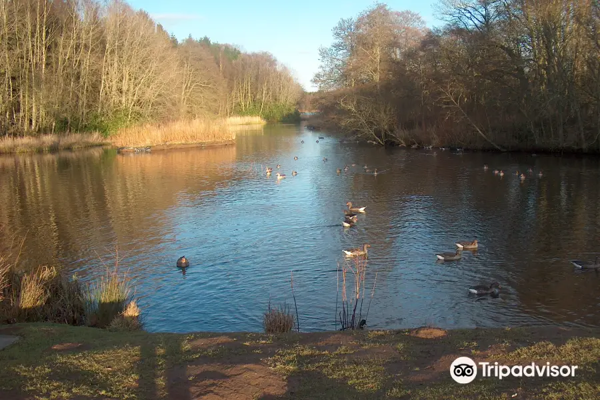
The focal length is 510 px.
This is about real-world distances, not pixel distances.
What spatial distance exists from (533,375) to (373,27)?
4683 centimetres

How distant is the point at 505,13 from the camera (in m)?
33.4

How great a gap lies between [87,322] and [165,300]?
7.64 feet

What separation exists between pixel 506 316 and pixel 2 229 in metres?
16.3

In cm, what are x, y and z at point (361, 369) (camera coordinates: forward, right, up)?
(553, 67, -185)

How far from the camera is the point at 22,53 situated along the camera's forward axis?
4209cm

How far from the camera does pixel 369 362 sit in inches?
226

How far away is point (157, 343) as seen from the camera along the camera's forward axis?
659cm

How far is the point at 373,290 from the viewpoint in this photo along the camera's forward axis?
1104 cm

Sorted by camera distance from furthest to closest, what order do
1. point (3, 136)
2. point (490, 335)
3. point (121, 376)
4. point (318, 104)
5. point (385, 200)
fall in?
1. point (318, 104)
2. point (3, 136)
3. point (385, 200)
4. point (490, 335)
5. point (121, 376)

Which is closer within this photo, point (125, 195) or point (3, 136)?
point (125, 195)

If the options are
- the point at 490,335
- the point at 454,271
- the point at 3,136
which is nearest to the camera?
the point at 490,335

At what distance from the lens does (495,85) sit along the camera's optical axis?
35906mm

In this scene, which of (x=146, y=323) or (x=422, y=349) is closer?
(x=422, y=349)

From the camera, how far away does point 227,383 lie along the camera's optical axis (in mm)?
5250

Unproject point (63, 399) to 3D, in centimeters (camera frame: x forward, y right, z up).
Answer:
(496, -232, -196)

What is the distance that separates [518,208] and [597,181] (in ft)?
23.1

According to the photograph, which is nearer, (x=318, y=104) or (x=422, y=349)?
(x=422, y=349)

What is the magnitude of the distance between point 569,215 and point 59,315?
16.5m

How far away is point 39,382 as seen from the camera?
5293 mm

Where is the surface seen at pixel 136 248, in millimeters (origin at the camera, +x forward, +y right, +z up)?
(15273, -4937, -1458)

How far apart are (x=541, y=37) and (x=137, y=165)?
27365 millimetres

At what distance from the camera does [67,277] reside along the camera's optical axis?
12.5m
